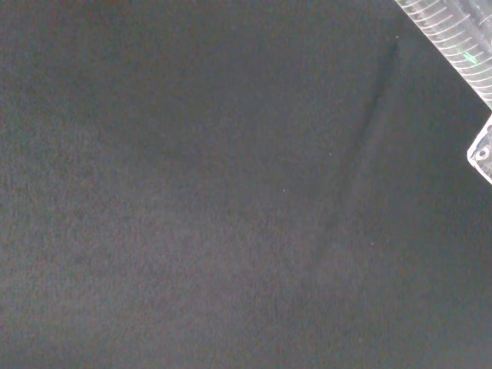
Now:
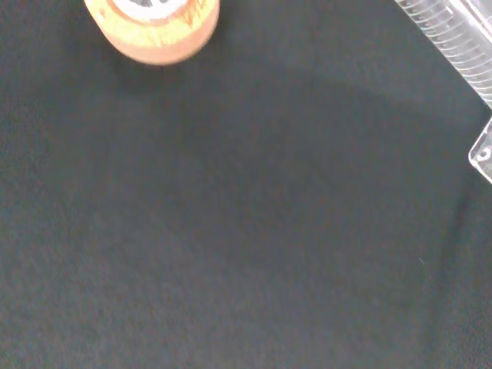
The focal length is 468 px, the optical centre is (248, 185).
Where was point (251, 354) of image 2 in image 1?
[164, 243]
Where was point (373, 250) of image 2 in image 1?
[286, 143]
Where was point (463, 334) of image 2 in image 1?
[356, 218]
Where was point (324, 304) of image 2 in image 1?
[237, 195]
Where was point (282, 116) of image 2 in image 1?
out of view
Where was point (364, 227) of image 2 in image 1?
[280, 120]
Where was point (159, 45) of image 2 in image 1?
out of view
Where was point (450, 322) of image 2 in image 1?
[347, 208]
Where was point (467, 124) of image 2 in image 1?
[386, 16]
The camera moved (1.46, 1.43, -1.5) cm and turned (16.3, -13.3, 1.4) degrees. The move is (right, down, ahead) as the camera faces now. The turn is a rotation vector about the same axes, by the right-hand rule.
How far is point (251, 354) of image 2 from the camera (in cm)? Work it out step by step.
Same point in image 1: (164, 243)
Lens distortion: small
Corrected for the turn = (164, 243) rotated by (-16.3, 13.3, -1.4) degrees = (275, 387)
Disparity in y = 387 − 354 = 33 px
Pixels from centre = 387 − 185 = 202 px
Depth = (focal length × move down − pixels from centre × move ahead) / disparity = (468 × 1.43 − 202 × (-1.5)) / 33 = (669.24 − (-303)) / 33 = 972.24 / 33 = 29.5 cm
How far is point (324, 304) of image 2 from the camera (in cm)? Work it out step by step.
Same point in image 1: (237, 195)
Lens distortion: small
Corrected for the turn = (237, 195) rotated by (-16.3, 13.3, -1.4) degrees = (352, 334)
Disparity in y = 334 − 304 = 30 px
Pixels from centre = 334 − 185 = 149 px
Depth = (focal length × move down − pixels from centre × move ahead) / disparity = (468 × 1.43 − 149 × (-1.5)) / 30 = (669.24 − (-223.5)) / 30 = 892.74 / 30 = 29.8 cm
